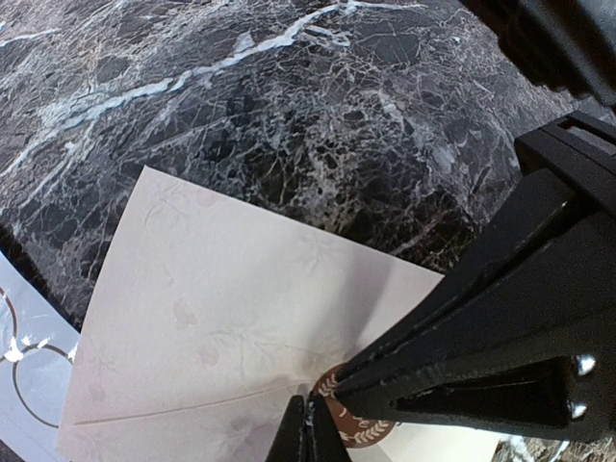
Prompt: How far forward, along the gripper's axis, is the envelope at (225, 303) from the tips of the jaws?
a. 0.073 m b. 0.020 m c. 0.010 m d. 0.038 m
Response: b. 0.020 m

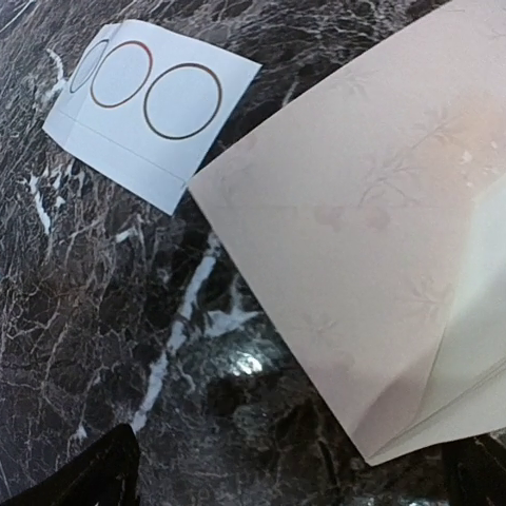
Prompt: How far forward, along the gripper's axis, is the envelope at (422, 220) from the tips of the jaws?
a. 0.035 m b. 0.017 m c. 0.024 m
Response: a. 0.035 m

